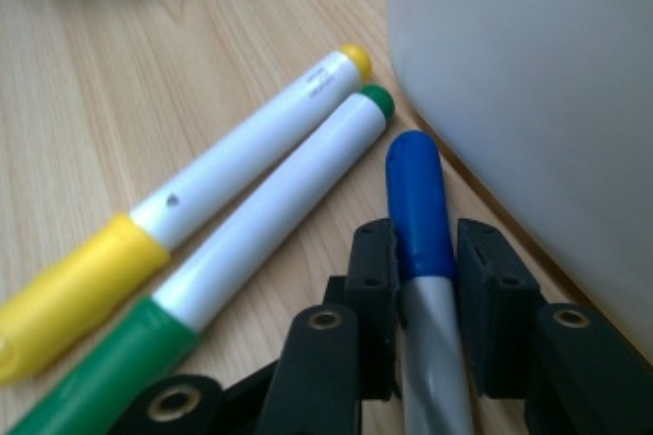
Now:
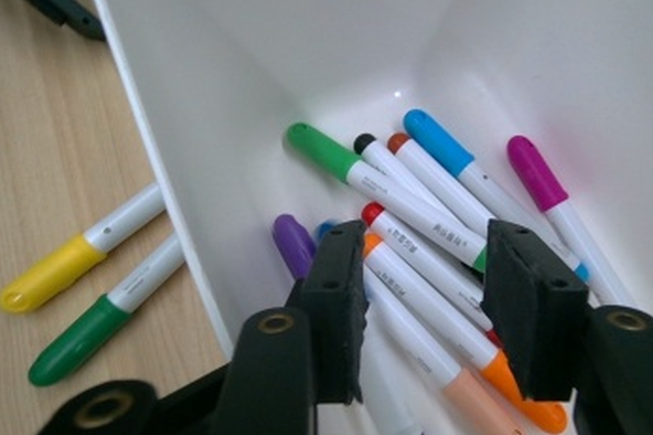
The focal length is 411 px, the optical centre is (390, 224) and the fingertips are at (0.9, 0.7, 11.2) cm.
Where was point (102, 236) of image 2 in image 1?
[164, 212]
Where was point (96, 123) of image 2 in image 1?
[143, 73]
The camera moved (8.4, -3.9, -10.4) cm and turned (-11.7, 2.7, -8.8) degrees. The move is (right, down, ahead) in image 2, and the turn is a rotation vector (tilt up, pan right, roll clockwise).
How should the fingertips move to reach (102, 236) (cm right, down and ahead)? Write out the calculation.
Match in image 1: (164, 212)
Lens distortion: small
Without the rotation = (164, 212) rotated by (11.7, -2.7, 8.8) degrees = (141, 86)
Shift in y = 86 - 236 = -150 px
Pixels from centre = 86 - 224 = -138 px
Depth = (focal length × move down - pixels from centre × move ahead) / shift = (411 × (-3.9) - (-138) × (-10.4)) / (-150) = (-1602.9 - 1435.2) / (-150) = -3038.1 / (-150) = 20.3 cm
Right of the camera ≈ -14.4 cm
Down from the camera ≈ 0.6 cm
From the fingertips = (right, down, depth) - fingertips = (-14.4, 0.6, 20.3) - (0.9, 0.7, 11.2) = (-15.3, -0.1, 9.1) cm
Would the fingertips close on that exact spot? no
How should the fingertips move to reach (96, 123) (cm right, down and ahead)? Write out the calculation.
Match in image 1: (143, 73)
Lens distortion: small
Without the rotation = (143, 73) rotated by (11.7, -2.7, 8.8) degrees = (122, -84)
Shift in y = -84 - 123 = -207 px
Pixels from centre = -84 - 224 = -308 px
Depth = (focal length × move down - pixels from centre × move ahead) / shift = (411 × (-3.9) - (-308) × (-10.4)) / (-207) = (-1602.9 - 3203.2) / (-207) = -4806.1 / (-207) = 23.2 cm
Right of the camera ≈ -16.8 cm
Down from the camera ≈ -5.8 cm
From the fingertips = (right, down, depth) - fingertips = (-16.8, -5.8, 23.2) - (0.9, 0.7, 11.2) = (-17.7, -6.5, 12.0) cm
Would the fingertips close on that exact spot? no
